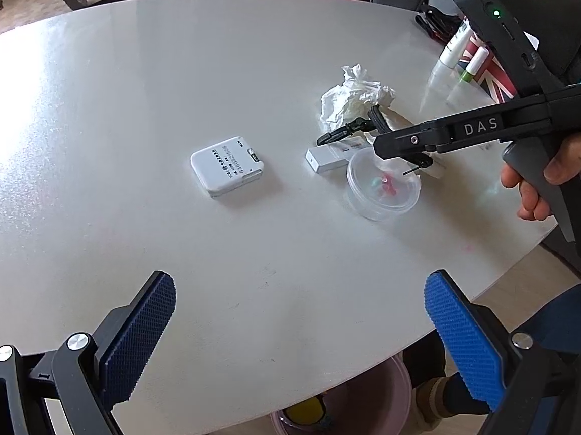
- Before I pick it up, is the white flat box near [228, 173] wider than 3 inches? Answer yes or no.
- no
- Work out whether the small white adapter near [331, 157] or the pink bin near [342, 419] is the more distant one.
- the pink bin
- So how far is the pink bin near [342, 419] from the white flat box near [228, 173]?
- about 21 inches
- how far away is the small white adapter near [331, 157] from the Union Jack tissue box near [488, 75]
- about 15 inches
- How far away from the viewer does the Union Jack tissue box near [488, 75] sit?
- about 17 inches
